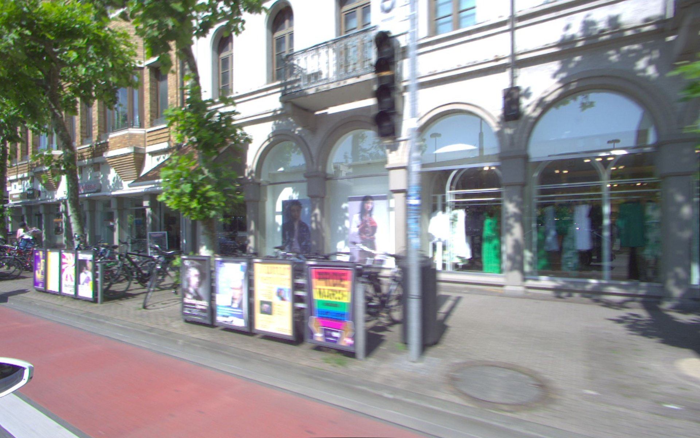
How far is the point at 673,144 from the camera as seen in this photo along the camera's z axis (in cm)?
585

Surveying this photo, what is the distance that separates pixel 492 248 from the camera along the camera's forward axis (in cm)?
840

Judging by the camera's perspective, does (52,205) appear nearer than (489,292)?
No

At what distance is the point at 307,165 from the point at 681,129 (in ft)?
25.3

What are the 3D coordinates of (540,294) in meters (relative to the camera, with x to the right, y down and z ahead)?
(3.75, 1.31, 7.09)

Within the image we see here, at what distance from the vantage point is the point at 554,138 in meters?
7.28

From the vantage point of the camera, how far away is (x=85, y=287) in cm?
718

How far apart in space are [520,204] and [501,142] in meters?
1.27

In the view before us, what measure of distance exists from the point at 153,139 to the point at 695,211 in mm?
15772

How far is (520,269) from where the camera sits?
709 cm

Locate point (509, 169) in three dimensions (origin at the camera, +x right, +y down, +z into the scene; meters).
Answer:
(3.18, -1.08, 7.13)

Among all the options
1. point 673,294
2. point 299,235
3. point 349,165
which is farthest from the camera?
point 299,235

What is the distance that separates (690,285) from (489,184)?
30.7ft

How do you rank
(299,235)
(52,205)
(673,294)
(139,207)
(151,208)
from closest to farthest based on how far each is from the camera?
(673,294) < (299,235) < (151,208) < (139,207) < (52,205)

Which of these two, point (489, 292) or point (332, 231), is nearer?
point (489, 292)

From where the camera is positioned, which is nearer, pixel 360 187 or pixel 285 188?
pixel 360 187

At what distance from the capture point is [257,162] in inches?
428

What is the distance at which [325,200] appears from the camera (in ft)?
32.7

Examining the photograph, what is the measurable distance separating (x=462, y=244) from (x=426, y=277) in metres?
4.81

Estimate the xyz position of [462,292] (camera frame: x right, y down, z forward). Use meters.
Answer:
(2.36, 1.36, 7.55)

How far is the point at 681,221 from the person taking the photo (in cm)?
586

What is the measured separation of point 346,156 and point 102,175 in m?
12.6

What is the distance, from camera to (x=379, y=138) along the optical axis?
3.90 m
